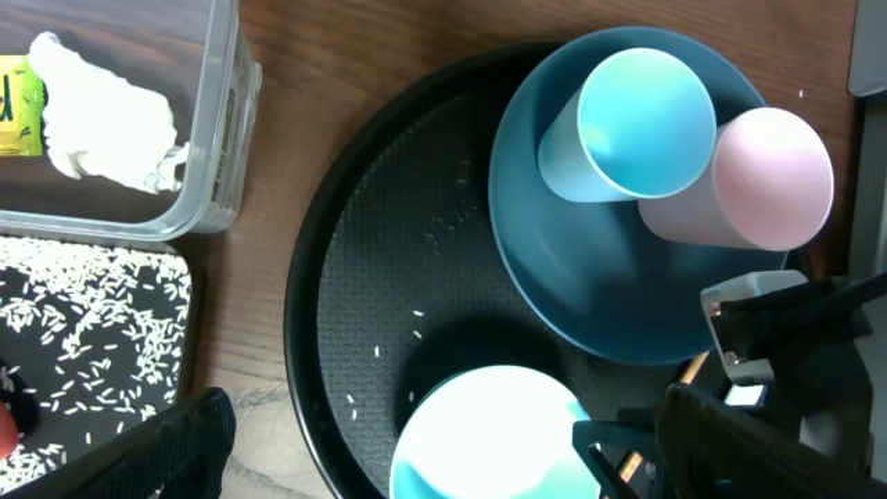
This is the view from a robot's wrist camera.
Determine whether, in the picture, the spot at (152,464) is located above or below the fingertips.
below
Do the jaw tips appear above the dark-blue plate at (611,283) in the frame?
no
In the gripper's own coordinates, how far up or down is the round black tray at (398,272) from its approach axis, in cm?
6.5 cm down
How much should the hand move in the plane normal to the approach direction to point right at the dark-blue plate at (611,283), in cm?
11.3 cm right, 8.3 cm down
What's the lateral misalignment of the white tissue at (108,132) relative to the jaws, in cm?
17.7 cm left
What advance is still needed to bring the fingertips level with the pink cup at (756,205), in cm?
15.1 cm
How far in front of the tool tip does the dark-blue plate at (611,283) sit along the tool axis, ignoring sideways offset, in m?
0.195 m
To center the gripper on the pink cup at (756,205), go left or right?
right
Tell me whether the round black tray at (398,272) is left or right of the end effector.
left
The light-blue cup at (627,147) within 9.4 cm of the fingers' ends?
no
